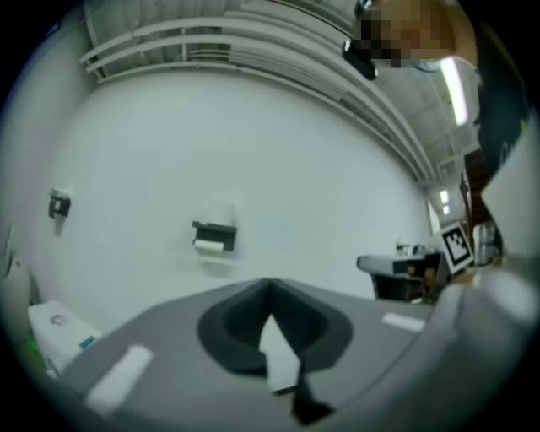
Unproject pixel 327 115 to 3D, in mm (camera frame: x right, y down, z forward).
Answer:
(702, -1250, 1263)

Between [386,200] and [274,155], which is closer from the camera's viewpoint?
[274,155]

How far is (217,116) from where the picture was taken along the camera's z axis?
688mm

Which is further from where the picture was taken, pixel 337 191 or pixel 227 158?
pixel 337 191

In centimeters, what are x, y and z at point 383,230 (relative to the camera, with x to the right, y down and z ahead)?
(115.0, 15.6, 105.2)

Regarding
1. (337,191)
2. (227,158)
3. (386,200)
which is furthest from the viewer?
(386,200)

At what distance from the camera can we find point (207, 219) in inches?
20.64

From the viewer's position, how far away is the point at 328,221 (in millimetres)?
778

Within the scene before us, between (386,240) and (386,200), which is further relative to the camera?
(386,200)

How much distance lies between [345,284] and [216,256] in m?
0.803

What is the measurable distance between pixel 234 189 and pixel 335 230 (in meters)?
0.668

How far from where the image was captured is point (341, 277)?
2.330ft

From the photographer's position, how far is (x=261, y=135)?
2.523 ft

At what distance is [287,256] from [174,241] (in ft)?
1.705

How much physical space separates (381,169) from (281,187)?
5.869 ft

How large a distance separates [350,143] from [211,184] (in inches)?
62.28

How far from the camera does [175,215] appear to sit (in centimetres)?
47.6

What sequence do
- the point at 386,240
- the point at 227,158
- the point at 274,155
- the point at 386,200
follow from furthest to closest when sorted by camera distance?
the point at 386,200 → the point at 386,240 → the point at 274,155 → the point at 227,158

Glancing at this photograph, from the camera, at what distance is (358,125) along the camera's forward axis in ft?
4.169

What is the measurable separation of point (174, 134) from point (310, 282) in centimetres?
113.5

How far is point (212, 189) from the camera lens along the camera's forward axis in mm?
566

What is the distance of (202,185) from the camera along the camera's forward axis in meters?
0.555

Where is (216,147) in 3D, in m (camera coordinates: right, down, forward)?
(-0.305, -0.382, 0.629)
